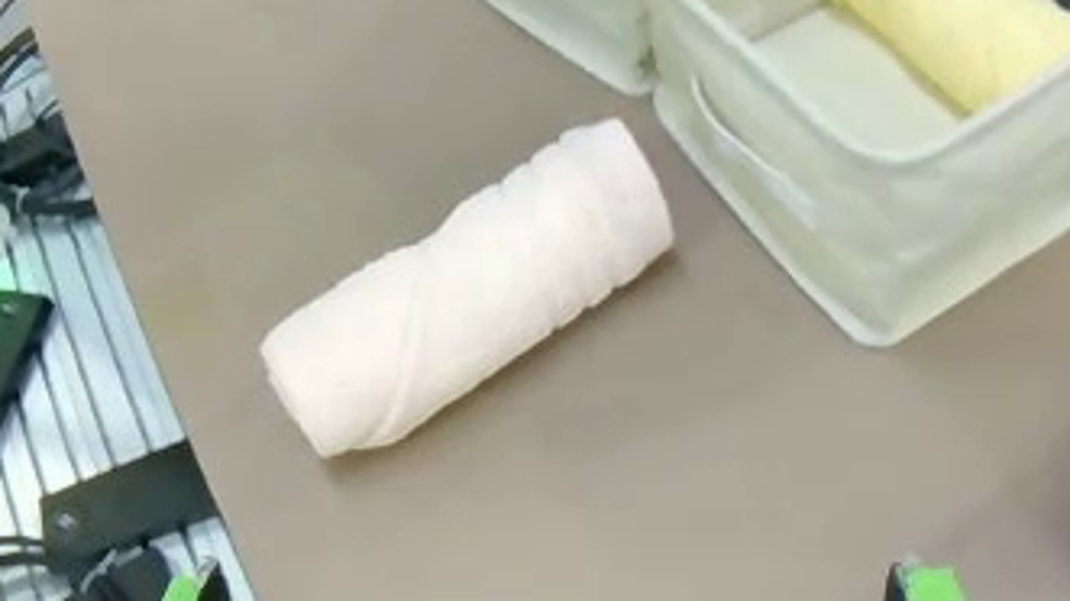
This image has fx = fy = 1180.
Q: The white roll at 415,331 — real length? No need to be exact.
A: It's about 0.21m long.
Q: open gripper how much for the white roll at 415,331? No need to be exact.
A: Around 0.07m across.
